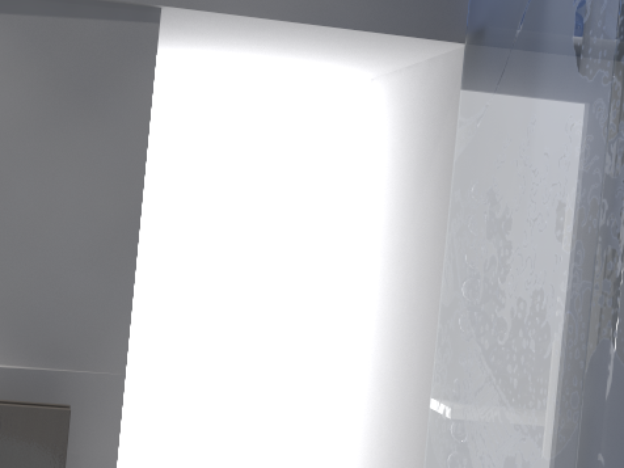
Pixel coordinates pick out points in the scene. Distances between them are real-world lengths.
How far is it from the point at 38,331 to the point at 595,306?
63.8 inches

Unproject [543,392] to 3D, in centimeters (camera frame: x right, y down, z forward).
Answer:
(55, 38, 287)

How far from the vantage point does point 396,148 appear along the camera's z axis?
4.29 meters

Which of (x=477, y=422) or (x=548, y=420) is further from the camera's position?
(x=477, y=422)

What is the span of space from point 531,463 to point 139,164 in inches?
54.9

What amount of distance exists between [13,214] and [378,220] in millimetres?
1557

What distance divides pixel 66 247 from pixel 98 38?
0.63m

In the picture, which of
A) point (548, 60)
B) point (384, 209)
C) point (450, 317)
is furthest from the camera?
point (384, 209)

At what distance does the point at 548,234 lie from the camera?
9.59ft

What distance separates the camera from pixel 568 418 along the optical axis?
2735mm

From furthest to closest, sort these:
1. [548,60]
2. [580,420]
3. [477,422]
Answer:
[477,422]
[548,60]
[580,420]

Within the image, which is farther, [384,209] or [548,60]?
[384,209]

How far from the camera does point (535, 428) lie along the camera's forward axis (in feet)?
9.51

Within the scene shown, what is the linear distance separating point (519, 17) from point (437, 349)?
3.39 feet

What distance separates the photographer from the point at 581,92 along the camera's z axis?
2.82 meters

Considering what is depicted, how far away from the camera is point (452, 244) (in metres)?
3.57

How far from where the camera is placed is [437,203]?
380 centimetres

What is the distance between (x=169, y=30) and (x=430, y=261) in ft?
3.78

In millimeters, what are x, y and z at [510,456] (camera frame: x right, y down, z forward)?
(499, 564, 3023)

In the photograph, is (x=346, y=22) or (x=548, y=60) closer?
(x=548, y=60)

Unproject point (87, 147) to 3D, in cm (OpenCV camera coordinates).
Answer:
(-66, -26, 339)

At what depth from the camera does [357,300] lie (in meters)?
4.61

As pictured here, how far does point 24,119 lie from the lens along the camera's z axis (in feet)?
11.0
